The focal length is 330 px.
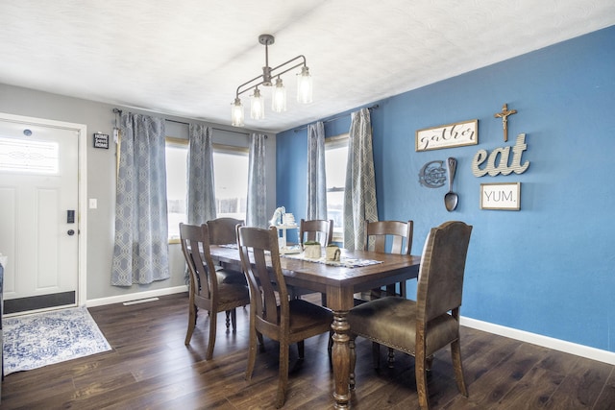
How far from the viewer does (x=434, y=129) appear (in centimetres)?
332

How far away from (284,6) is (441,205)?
2302mm

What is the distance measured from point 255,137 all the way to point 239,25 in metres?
2.85

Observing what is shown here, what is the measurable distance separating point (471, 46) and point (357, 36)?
0.92 metres

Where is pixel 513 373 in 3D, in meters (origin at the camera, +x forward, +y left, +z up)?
(2.18, -1.37, -1.12)

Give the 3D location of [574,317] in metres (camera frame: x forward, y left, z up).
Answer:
(2.46, -2.01, -0.85)

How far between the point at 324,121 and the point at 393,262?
2850 mm

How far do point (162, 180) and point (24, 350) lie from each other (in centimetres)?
221

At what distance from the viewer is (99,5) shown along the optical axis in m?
2.00

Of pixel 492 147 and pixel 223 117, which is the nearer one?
pixel 492 147

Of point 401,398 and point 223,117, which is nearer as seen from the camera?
point 401,398

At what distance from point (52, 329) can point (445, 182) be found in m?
3.95

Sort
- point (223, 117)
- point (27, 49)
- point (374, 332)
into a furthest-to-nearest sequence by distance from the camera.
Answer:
1. point (223, 117)
2. point (27, 49)
3. point (374, 332)

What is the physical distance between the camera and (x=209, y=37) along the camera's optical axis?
240 centimetres

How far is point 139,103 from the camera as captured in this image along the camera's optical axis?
3891 mm

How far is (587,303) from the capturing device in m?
2.41

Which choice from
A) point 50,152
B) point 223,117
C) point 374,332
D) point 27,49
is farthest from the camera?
point 223,117

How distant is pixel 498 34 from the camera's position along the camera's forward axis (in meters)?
2.39

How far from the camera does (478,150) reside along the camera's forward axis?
9.83 feet

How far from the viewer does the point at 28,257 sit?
3459 millimetres

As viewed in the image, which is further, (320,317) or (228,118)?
(228,118)

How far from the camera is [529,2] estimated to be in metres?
2.02

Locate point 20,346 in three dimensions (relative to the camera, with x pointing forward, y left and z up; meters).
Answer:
(2.63, 2.31, -1.14)
